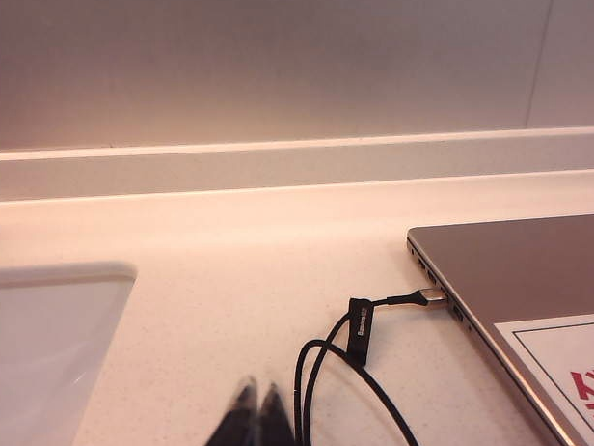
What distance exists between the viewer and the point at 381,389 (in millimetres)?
241

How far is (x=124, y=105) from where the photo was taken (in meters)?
0.479

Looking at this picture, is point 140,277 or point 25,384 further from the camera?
point 140,277

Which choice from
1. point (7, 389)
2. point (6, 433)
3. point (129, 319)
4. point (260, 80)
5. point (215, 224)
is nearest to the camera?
point (6, 433)

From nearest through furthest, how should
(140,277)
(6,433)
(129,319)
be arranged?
(6,433), (129,319), (140,277)

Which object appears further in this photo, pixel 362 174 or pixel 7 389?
pixel 362 174

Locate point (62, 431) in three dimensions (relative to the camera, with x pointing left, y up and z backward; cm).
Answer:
(12.0, -10.7, -22.6)

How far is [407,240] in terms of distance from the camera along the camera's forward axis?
369 mm

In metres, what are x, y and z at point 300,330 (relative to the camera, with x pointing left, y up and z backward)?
(-0.002, -0.071, -0.289)

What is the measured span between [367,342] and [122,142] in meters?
0.370

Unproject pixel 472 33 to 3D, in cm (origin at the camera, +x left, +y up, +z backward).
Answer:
(-19.2, 20.8, -48.3)

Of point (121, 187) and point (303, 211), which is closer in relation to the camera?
point (303, 211)

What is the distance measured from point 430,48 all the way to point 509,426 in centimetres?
39.9

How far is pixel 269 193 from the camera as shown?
50.7 cm

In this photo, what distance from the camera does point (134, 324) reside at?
29.8cm

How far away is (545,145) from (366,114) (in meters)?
0.227

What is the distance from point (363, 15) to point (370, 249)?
0.830 ft

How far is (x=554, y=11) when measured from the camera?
0.482 m

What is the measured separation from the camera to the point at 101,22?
17.31 inches

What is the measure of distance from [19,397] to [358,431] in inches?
7.64

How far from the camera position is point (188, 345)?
27.8 centimetres

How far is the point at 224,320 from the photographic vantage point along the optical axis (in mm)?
300

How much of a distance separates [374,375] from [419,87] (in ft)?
1.192
